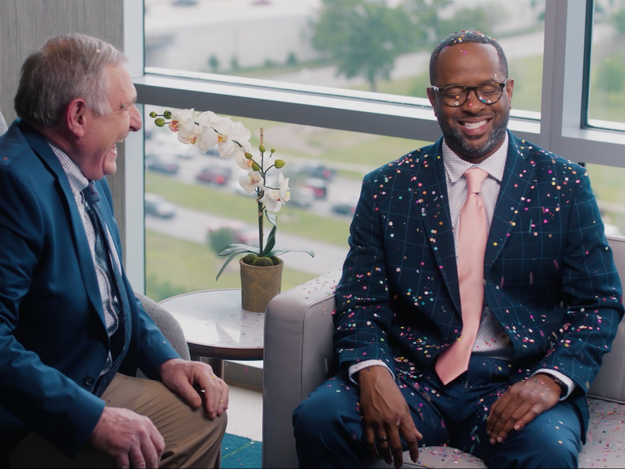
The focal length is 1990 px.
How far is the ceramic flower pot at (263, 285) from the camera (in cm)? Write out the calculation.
Edges: (282, 260), (243, 308)
Real size ≈ 12.2 cm
Apparent size = √((282 − 243)² + (308 − 260)²) = 62 px
Distance from the camera = focal length × real size ÷ apparent size = 1990 × 12.2 ÷ 62 = 391.6 cm
